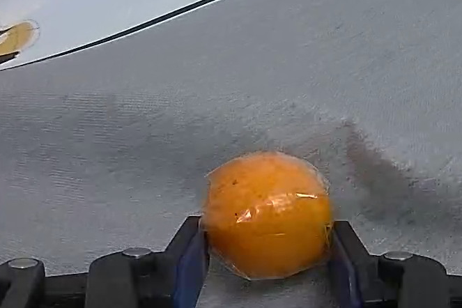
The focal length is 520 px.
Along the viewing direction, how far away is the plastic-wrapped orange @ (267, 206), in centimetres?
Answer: Somewhere near 12.7 cm.
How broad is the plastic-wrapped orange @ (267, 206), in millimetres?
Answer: 33 mm
